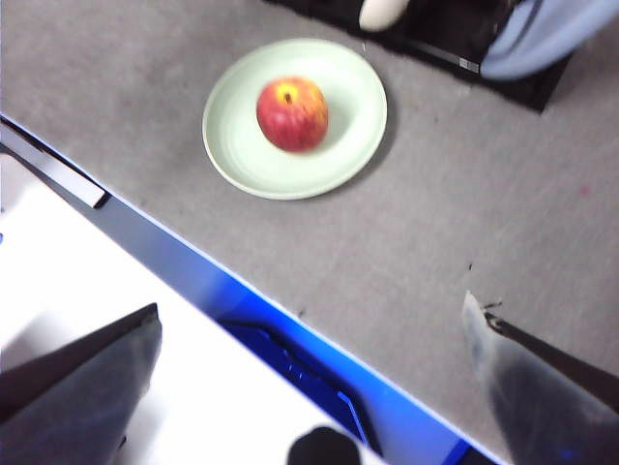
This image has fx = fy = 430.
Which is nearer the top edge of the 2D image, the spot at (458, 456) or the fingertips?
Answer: the fingertips
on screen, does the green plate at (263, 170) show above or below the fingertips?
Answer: above
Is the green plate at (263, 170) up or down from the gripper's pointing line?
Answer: down
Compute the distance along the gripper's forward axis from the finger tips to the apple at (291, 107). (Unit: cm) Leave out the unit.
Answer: 31.3
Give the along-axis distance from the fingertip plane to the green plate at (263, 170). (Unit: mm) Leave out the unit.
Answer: 345
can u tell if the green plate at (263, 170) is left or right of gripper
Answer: left
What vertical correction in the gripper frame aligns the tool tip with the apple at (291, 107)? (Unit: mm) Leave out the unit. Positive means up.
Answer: +32
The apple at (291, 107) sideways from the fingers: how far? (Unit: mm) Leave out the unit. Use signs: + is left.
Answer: +23
